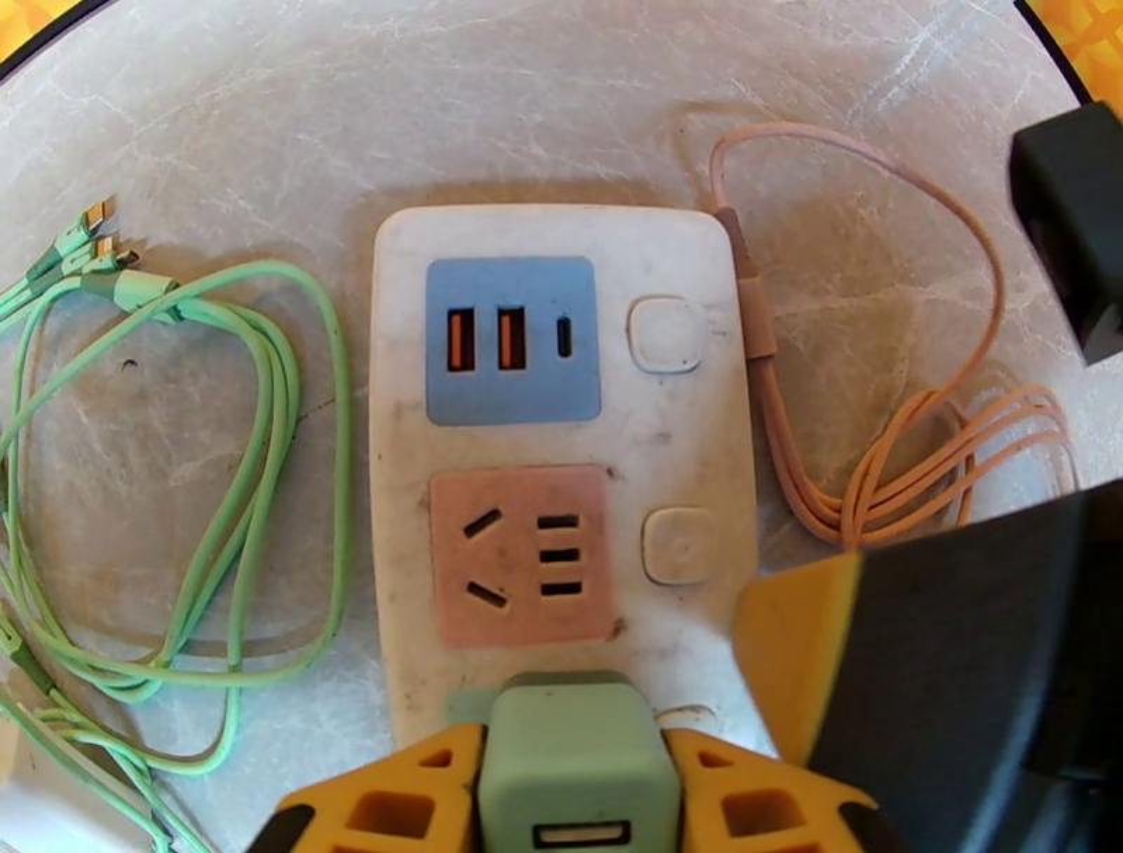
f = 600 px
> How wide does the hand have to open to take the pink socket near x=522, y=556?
0.033 m.
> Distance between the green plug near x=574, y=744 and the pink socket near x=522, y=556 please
0.042 m.
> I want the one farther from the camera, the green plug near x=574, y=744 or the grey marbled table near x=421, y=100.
The grey marbled table.
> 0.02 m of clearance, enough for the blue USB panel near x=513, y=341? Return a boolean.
False
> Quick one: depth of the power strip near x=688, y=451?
0.114 m.
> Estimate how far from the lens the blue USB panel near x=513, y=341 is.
0.111 m.
